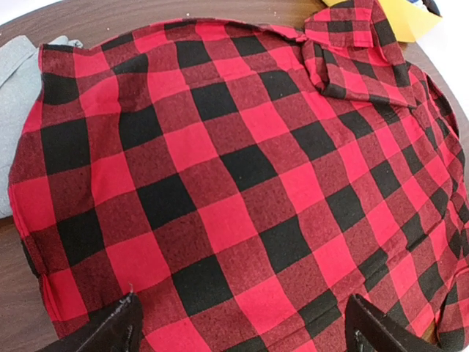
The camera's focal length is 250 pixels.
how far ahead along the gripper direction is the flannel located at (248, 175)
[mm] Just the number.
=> 142
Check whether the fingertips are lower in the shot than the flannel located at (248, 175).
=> yes
